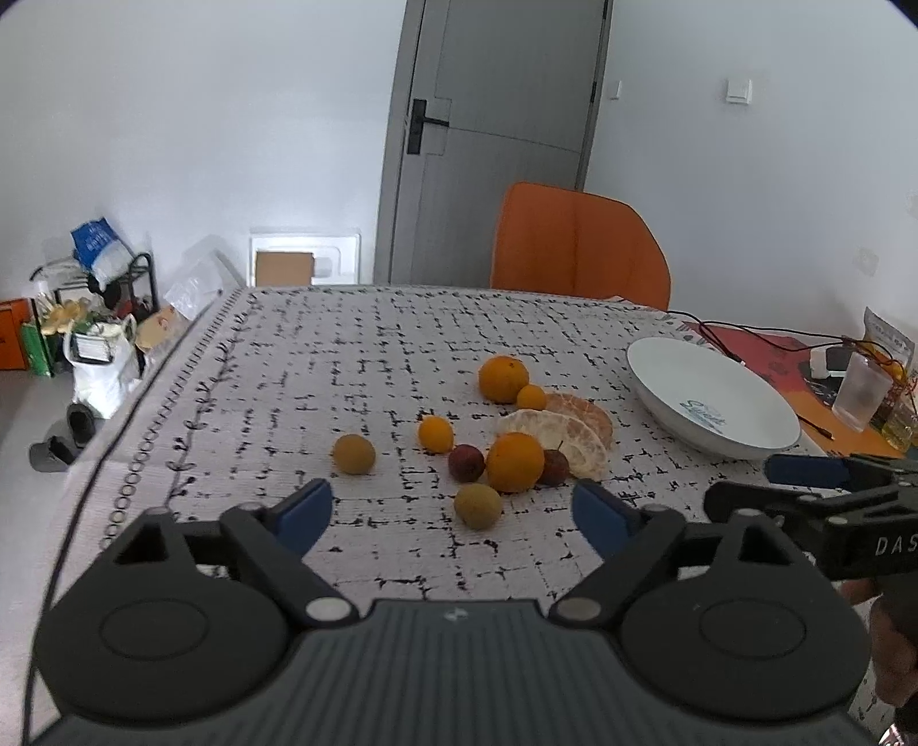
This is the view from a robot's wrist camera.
I want to know how far the grey door is from the camera. I need it in millimetres. A rough figure will do. Write numbers in words.
One thousand five hundred thirty-six millimetres

The grey door @ (494, 132) to the patterned cloth @ (356, 356), how far? I need it in millimetres. A rough figure will do. Write numbers in words.
One thousand five hundred forty-four millimetres

Kindly provide the distance between the big orange @ (504, 379) and the greenish longan @ (478, 505). I need it in millimetres. A rough figure will do. Write numbers in words.
One hundred thirty-three millimetres

Which one is deeper in the image, the patterned cloth or the greenish longan?
The patterned cloth

What is the depth value of the orange chair? I need it in millimetres. A rough figure will do. Write numbers in words.
Nine hundred fifteen millimetres

Estimate how far from the lens the big orange is. I need it in millimetres. A rough figure will do. Write numbers in words.
Three hundred forty-six millimetres

